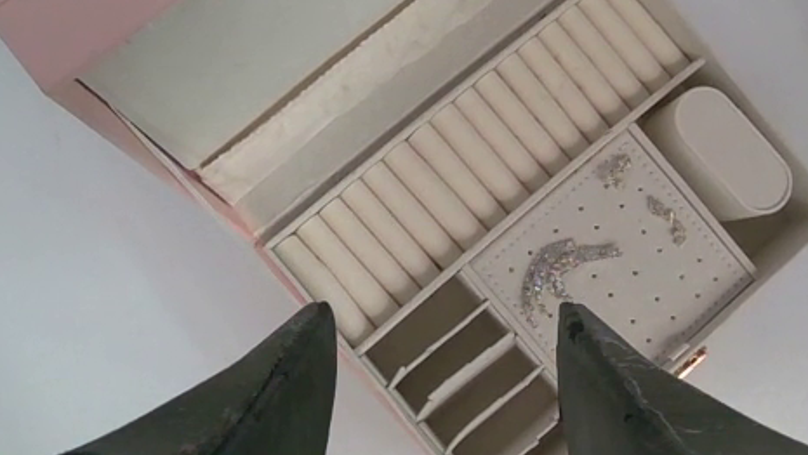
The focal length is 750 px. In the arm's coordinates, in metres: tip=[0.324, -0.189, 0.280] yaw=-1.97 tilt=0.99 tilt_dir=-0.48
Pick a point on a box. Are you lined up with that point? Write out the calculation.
Box: pixel (364, 33)
Spot straight below the gripper: (396, 312)
Gap right in the picture ≈ -0.015 m
Gap up in the picture ≈ 0.111 m
Picture right, in the arm's axes = (cos(yaw), sin(yaw)) = (cos(-1.97), sin(-1.97)) = (-0.389, -0.921)
Picture up, in the arm's axes = (-sin(yaw), cos(yaw)) = (0.921, -0.389)
Move = gap right × picture right + gap up × picture up = -0.015 × (-0.389, -0.921) + 0.111 × (0.921, -0.389) = (0.108, -0.029) m
Goal = tip + move = (0.324, -0.189) + (0.108, -0.029) = (0.432, -0.218) m
Distance to move = √(0.108² + (-0.029)²) = 0.112 m
Lined up (within 0.02 m)? 0.112 ≥ 0.02, so no
